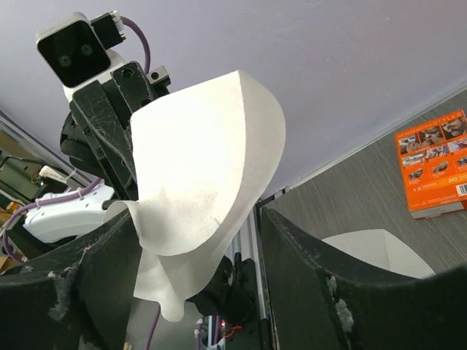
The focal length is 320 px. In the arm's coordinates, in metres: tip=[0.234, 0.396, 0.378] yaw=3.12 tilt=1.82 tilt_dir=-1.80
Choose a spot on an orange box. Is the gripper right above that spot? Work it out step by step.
Orange box: pixel (449, 182)
Spot straight below the gripper: (201, 211)
Error right in the picture ≈ 0.172 m
Error up in the picture ≈ 0.244 m
Picture right, in the arm's axes = (cos(yaw), sin(yaw)) = (cos(3.12), sin(3.12)) = (-1.000, 0.022)
Picture up, in the arm's axes = (-sin(yaw), cos(yaw)) = (-0.022, -1.000)
Move = error right × picture right + error up × picture up = 0.172 × (-1.000, 0.022) + 0.244 × (-0.022, -1.000) = (-0.177, -0.240) m
New position = tip + move = (0.234, 0.396) + (-0.177, -0.240) = (0.057, 0.156) m
Distance to move = √((-0.177)² + (-0.240)²) = 0.298 m
Lined up (within 0.02 m)? 0.298 ≥ 0.02, so no
